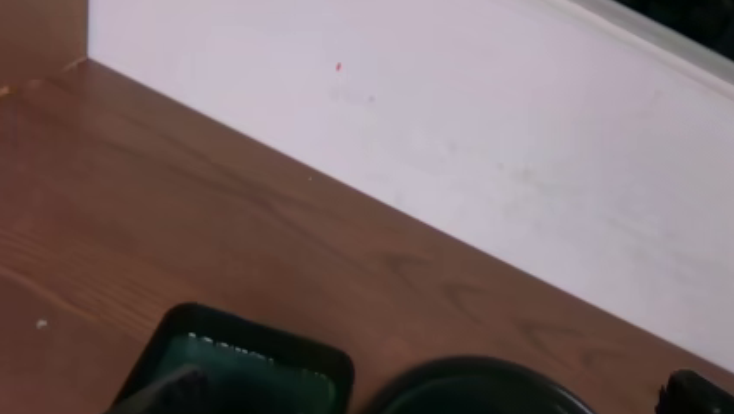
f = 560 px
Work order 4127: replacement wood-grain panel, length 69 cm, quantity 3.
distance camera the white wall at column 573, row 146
669 mm.
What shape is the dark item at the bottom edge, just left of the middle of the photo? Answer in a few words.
Rectangular with rounded corners
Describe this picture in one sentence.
A brown wood-grain surface meets a white panel with a few small marks on it, and two dark green items, one with rounded corners and one with a curved rim, are partly in view at the bottom.
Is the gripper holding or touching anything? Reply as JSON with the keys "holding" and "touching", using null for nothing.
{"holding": null, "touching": null}
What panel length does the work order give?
The work order gives a panel length of 69 cm.
